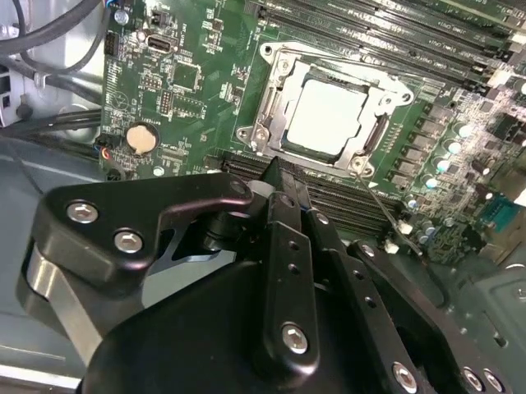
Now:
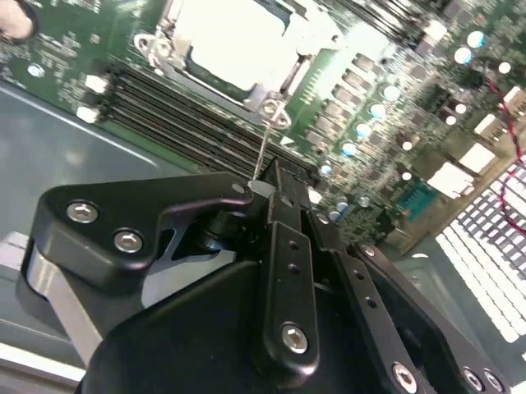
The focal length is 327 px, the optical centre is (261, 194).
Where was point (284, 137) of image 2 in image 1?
[370, 182]
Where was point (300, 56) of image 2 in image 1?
[377, 117]
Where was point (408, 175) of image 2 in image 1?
[490, 194]
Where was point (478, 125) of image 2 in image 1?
out of view
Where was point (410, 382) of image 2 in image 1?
on the gripper
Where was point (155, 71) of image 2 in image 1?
[256, 153]
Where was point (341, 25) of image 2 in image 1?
[411, 85]
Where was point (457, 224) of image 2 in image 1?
out of view
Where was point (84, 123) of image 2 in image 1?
hidden
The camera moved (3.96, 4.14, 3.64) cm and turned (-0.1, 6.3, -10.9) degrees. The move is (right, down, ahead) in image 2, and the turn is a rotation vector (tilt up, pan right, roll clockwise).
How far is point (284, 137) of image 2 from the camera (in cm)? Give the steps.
Same point in image 1: (370, 182)
Lens distortion: small
Without the rotation = (370, 182) rotated by (0.1, -6.3, 10.9) degrees = (332, 199)
Shift in y = 199 - 137 = 62 px
Pixels from centre = 199 - 194 = 5 px
Depth = (focal length * move down - pixels from centre * move ahead) / shift = (327 * 4.14 - 5 * 3.64) / 62 = (1353.78 - 18.2) / 62 = 1335.58 / 62 = 21.5 cm
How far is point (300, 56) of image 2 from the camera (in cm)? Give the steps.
Same point in image 1: (377, 117)
Lens distortion: small
Without the rotation = (377, 117) rotated by (0.1, -6.3, 10.9) degrees = (350, 138)
Shift in y = 138 - 56 = 82 px
Pixels from centre = 138 - 194 = -56 px
Depth = (focal length * move down - pixels from centre * move ahead) / shift = (327 * 4.14 - (-56) * 3.64) / 82 = (1353.78 - (-203.84)) / 82 = 1557.62 / 82 = 19.0 cm
